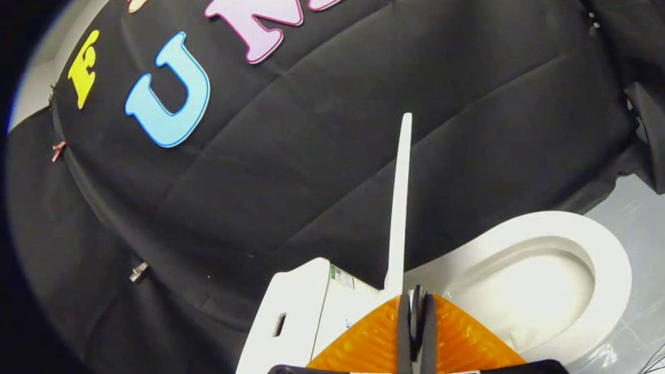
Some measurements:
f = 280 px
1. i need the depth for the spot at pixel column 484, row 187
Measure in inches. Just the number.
28.0
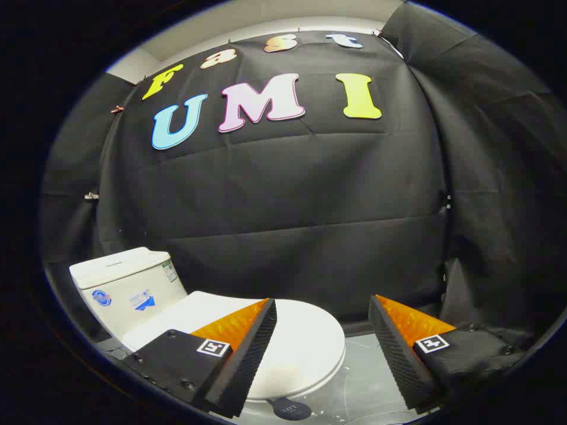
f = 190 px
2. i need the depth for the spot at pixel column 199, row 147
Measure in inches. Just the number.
29.2
